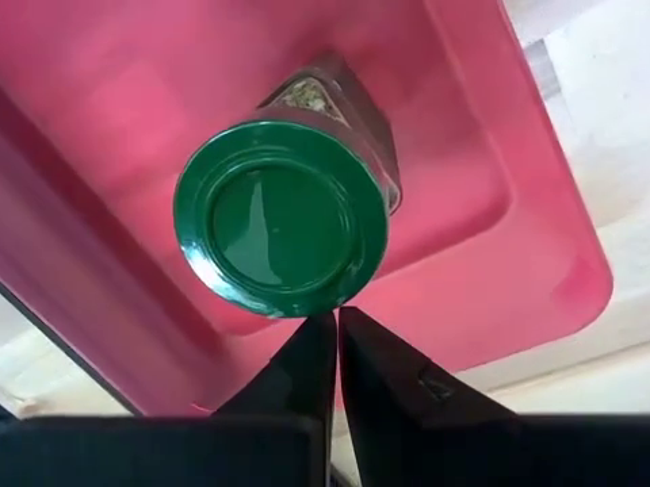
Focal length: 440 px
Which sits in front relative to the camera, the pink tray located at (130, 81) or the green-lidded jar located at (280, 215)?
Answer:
The green-lidded jar is closer to the camera.
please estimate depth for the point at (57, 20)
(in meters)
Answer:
Looks like 0.170 meters.
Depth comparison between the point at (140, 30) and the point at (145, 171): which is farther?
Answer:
That would be the point at (145, 171).
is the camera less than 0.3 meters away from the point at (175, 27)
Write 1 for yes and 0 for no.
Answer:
1
